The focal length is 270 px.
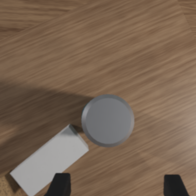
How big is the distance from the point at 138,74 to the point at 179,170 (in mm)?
156

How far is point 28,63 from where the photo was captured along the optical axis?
39.8cm

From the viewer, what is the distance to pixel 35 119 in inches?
15.59

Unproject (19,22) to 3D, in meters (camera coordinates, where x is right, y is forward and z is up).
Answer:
(-0.114, 0.400, 0.110)

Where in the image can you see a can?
(107,120)

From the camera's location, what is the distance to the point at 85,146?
35.3 centimetres

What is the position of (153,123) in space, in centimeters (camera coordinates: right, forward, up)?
(8.3, 40.6, -3.8)

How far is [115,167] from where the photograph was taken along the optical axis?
0.400m

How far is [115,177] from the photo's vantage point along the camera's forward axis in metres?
0.400

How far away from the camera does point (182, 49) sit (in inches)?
16.26

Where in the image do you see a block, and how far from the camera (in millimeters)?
(50, 160), 347 millimeters

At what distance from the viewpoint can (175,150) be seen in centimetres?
40.7

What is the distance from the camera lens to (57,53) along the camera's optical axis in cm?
40.1
